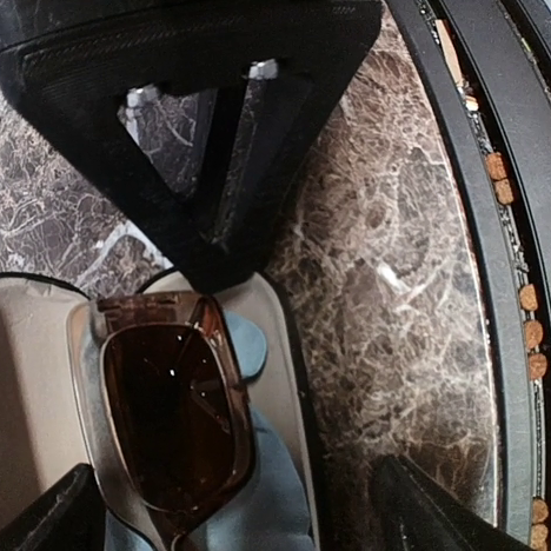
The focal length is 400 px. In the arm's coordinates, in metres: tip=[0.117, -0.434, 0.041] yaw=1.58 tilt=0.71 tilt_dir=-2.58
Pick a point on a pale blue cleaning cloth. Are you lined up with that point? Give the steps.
Pale blue cleaning cloth: at (265, 518)
Going straight down, the gripper lands at: (253, 476)
Error right in the picture: about 0.003 m
Error up in the picture: about -0.013 m
Picture right, in the arm's axes = (cos(yaw), sin(yaw)) = (cos(1.58), sin(1.58)) = (-0.009, 1.000)
Picture up, in the arm's axes = (-sin(yaw), cos(yaw)) = (-1.000, -0.009)
Move = error right * picture right + error up * picture up = 0.003 * (-0.009, 1.000) + (-0.013) * (-1.000, -0.009) = (0.013, 0.003) m
New position = tip + move = (0.117, -0.434) + (0.013, 0.003) = (0.130, -0.431) m
Length of the move = sqrt(0.013^2 + 0.003^2) = 0.013 m
Lined up (within 0.02 m)? 0.013 < 0.02, so yes
